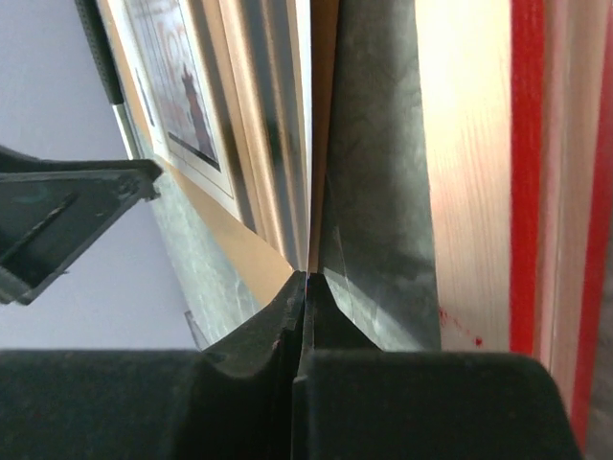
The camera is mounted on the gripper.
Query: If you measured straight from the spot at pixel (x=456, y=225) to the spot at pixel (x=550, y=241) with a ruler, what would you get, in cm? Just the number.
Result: 1.5
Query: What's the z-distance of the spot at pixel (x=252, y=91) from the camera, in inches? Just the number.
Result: 5.8
